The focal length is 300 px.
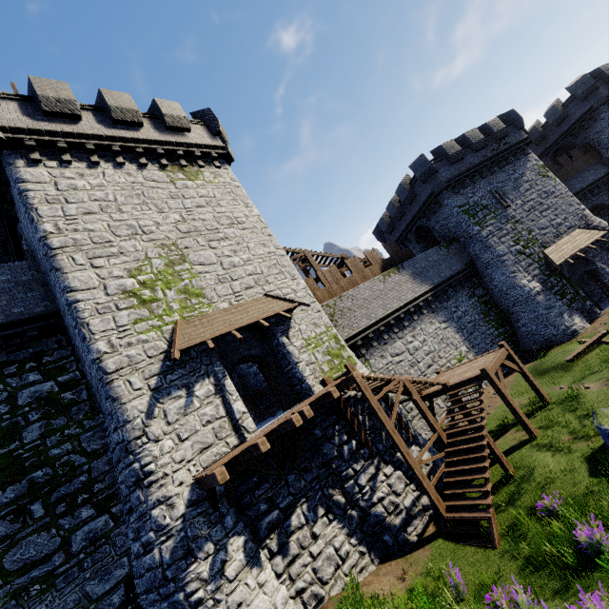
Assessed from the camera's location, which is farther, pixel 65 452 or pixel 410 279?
pixel 410 279

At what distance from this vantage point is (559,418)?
12.9m

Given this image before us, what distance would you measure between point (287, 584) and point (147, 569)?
4035 millimetres

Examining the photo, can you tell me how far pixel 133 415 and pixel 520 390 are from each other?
1975 centimetres

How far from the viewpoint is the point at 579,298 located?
870 inches

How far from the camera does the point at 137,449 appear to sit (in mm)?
8883

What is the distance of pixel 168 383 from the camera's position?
10.2 meters

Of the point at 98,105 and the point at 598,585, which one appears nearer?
the point at 598,585

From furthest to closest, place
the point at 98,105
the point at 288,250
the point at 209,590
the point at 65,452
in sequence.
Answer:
the point at 288,250
the point at 98,105
the point at 65,452
the point at 209,590

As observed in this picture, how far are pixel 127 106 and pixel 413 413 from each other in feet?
72.1

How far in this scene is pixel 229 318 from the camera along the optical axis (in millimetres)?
12125

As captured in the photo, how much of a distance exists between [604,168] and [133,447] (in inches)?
1734

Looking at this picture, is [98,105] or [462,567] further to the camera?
[98,105]

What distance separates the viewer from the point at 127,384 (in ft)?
31.3

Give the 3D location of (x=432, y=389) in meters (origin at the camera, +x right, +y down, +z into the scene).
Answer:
(6.55, 4.36, 15.59)

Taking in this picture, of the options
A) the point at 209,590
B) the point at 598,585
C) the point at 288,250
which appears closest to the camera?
the point at 598,585

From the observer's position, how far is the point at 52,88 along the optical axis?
12.9 meters

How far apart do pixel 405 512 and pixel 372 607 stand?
3711 mm

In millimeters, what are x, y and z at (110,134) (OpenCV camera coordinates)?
(-8754, -7679, 13766)

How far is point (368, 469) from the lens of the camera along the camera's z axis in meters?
11.9

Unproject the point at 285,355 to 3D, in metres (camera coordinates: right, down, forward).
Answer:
(-0.80, 2.20, 13.16)

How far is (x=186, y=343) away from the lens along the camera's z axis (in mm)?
10375

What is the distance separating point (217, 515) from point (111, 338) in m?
6.40
